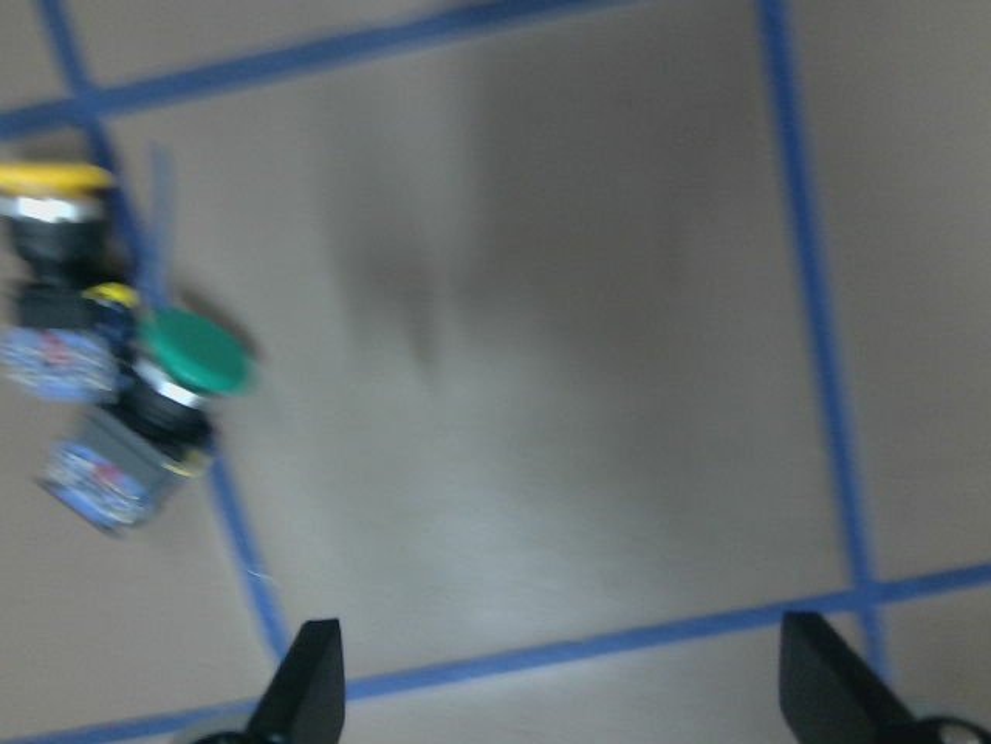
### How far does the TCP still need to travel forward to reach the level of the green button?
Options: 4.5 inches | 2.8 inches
4.5 inches

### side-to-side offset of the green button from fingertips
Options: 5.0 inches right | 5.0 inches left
5.0 inches left

